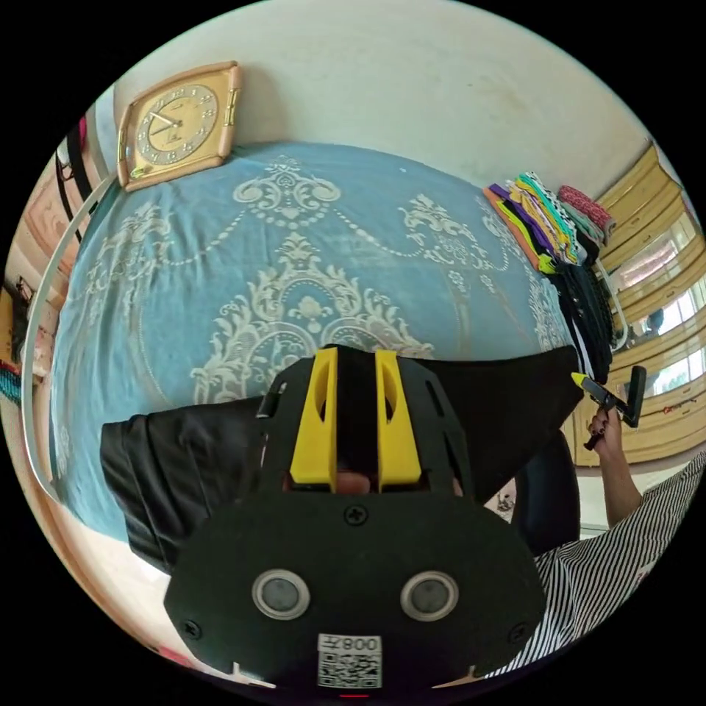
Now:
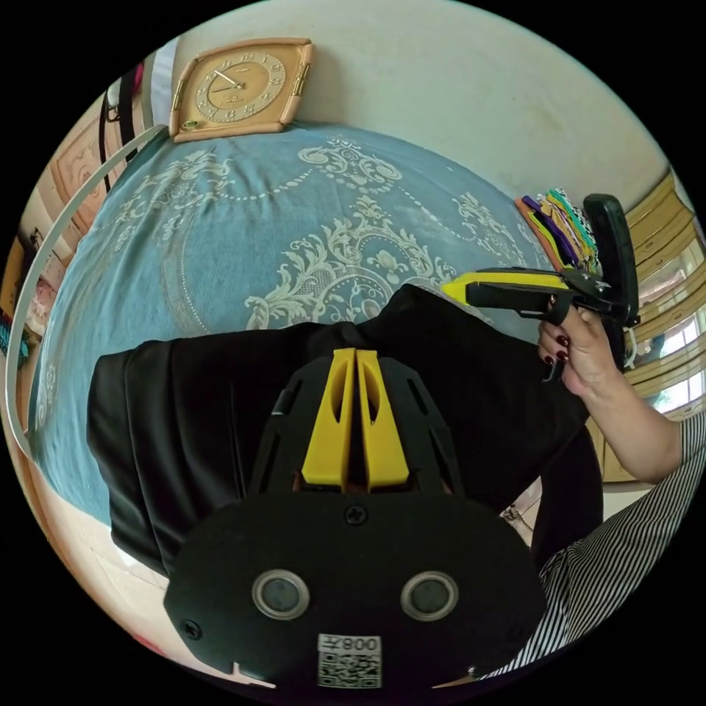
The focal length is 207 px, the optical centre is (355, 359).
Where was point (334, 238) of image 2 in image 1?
[258, 294]
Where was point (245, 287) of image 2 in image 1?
[188, 359]
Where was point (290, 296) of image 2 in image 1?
[222, 363]
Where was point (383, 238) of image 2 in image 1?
[308, 282]
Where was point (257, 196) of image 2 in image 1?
[192, 258]
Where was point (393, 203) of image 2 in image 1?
[324, 233]
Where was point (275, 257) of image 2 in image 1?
[208, 326]
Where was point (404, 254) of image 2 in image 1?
[330, 294]
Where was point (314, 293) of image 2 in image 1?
[241, 357]
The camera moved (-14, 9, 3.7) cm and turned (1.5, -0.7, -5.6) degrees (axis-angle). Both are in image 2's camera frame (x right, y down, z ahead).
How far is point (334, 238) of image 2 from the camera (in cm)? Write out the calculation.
Same point in image 1: (258, 294)
Lens distortion: too large to triangulate
Depth by eye: about 35.6 cm
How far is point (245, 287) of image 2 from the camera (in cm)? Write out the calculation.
Same point in image 1: (188, 359)
Lens distortion: too large to triangulate
Depth by eye: about 28.5 cm
